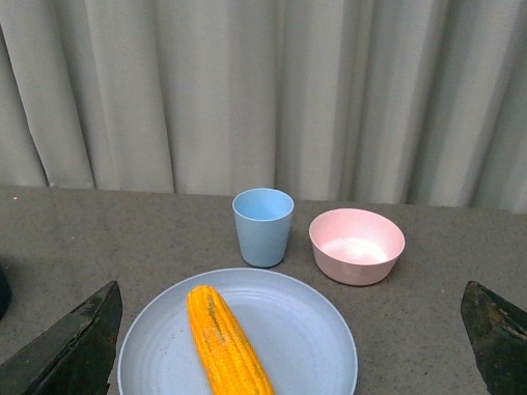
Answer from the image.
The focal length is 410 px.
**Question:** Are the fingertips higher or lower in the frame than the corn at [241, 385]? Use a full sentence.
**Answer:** The fingertips are higher in the frame.

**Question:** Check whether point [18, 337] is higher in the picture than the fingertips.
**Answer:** No.

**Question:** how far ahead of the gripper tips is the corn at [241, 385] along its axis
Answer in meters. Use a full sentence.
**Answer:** The approach-axis offset between the TCP and the corn at [241, 385] is 0.139 meters.

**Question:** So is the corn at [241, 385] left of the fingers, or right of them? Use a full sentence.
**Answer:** Relative to the end effector, the corn at [241, 385] falls on the left.

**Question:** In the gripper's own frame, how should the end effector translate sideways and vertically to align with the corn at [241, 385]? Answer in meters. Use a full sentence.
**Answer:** The in-plane displacement from the gripper axis to the corn at [241, 385] amounts to 0.015 meters left and 0.230 meters down.

